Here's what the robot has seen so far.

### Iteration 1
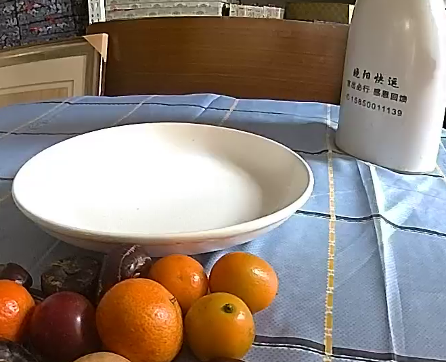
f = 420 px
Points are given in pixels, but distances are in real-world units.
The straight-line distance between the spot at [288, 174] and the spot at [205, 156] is 11 centimetres.
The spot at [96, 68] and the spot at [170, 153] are 97 centimetres apart.

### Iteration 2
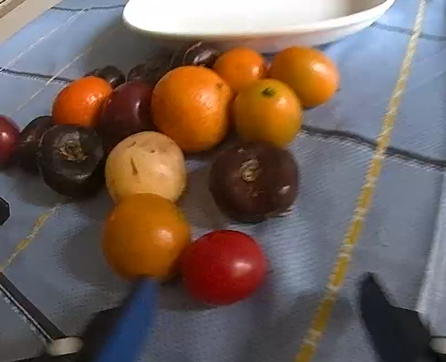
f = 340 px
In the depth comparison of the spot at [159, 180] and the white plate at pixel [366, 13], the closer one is the spot at [159, 180].
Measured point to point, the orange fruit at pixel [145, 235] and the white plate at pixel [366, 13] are 21 centimetres apart.
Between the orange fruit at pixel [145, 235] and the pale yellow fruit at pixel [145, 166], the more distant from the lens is the pale yellow fruit.
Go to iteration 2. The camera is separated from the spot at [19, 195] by 20 centimetres.
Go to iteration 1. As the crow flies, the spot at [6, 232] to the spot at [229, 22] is 110 centimetres.

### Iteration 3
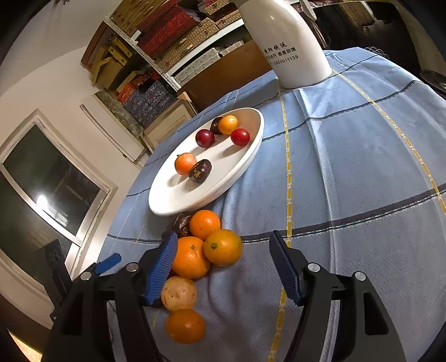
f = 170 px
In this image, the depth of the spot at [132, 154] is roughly 145 centimetres.

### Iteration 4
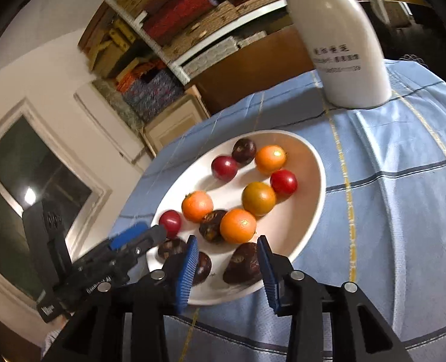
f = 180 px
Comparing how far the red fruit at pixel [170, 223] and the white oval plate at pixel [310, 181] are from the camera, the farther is the red fruit.

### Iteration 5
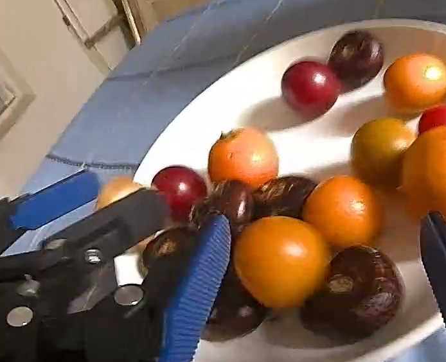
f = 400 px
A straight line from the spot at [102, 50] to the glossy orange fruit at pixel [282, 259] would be 151 centimetres long.
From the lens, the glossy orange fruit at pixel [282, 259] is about 16 centimetres away.
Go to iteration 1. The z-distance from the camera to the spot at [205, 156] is 46 centimetres.

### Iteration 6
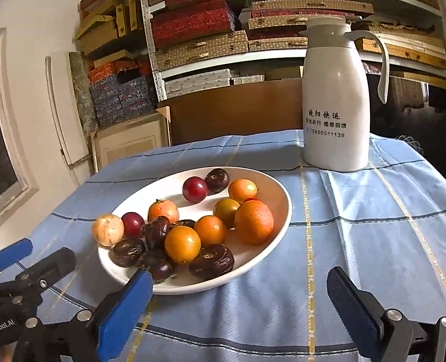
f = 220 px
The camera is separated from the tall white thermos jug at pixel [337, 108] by 33 centimetres.
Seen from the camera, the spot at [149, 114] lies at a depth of 125 centimetres.
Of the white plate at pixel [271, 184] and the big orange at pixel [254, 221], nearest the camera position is the big orange.
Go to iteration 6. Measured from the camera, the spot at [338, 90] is 32 centimetres away.
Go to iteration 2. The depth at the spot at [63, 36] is 40 centimetres.
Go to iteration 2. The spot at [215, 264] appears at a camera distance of 12 centimetres.
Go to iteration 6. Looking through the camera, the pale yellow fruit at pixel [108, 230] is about 23 centimetres away.
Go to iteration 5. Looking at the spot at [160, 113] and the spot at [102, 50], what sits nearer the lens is the spot at [160, 113].
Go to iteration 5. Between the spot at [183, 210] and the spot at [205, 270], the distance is 15 centimetres.
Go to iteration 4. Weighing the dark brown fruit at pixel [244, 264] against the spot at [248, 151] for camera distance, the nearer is the dark brown fruit at pixel [244, 264].
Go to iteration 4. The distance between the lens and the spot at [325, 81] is 25 centimetres.
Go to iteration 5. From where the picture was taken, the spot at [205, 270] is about 10 centimetres away.
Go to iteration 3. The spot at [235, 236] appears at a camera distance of 16 centimetres.
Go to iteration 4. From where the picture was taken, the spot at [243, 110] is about 50 centimetres away.
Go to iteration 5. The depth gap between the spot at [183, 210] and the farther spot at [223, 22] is 29 centimetres.
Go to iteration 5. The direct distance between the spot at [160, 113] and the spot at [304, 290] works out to 32 centimetres.
